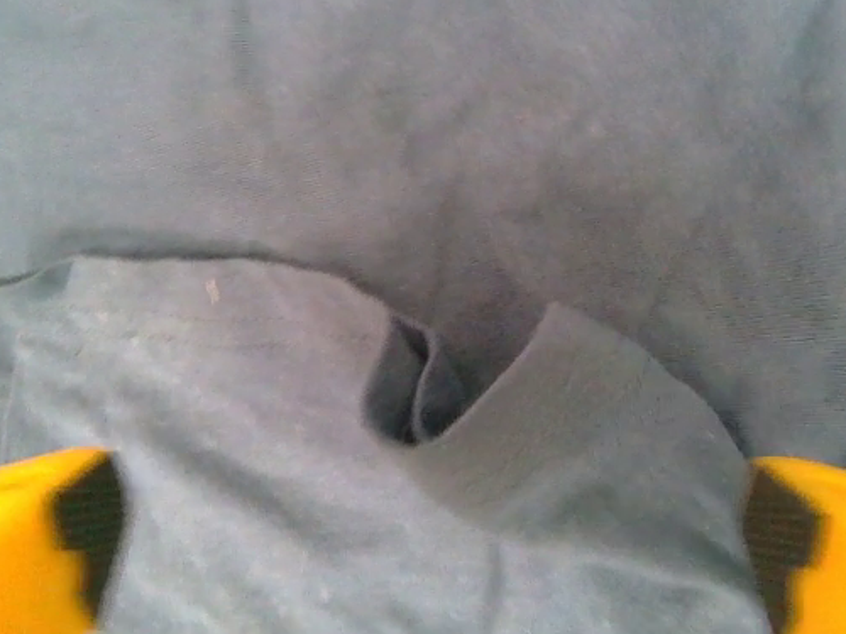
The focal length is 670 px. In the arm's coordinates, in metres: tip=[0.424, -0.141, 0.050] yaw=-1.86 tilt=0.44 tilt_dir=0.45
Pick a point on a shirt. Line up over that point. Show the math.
Shirt: at (455, 394)
Where the gripper would land: (468, 432)
Gap right in the image ~ -0.005 m
Gap up in the image ~ 0.000 m
Image right, in the arm's axes = (cos(yaw), sin(yaw)) = (cos(-1.86), sin(-1.86)) = (-0.285, -0.958)
Image up, in the arm's axes = (-sin(yaw), cos(yaw)) = (0.958, -0.285)
Move = gap right * image right + gap up * image up = -0.005 * (-0.285, -0.958) + 0.000 * (0.958, -0.285) = (0.001, 0.005) m
New position = tip + move = (0.424, -0.141) + (0.001, 0.005) = (0.425, -0.136) m
Distance to move = sqrt(0.001**2 + 0.005**2) = 0.005 m
Lined up before the move (within 0.02 m)? 0.005 < 0.02, so yes
